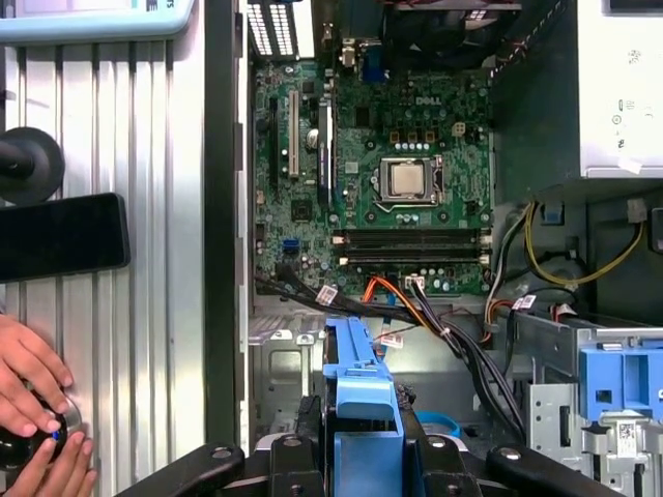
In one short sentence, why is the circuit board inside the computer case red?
The circuit board is actually green, not red.
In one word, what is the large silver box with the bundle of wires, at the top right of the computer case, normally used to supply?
Power
What's the spatial distance between the spot seen at (x=156, y=312) and the surface at (x=42, y=358)? Use centimetres.
Approx. 12.1 centimeters.
How far is the surface at (x=556, y=328) from where the picture was taken? Use centimetres.
Approx. 29.5 centimeters.
closer one? the surface at (x=42, y=358) / the surface at (x=392, y=455)
The surface at (x=392, y=455).
I'm trying to figure out if the surface at (x=523, y=471) or the spot seen at (x=156, y=312) is closer to the camera. Which?
The surface at (x=523, y=471).
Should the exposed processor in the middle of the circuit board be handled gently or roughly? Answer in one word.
Gently
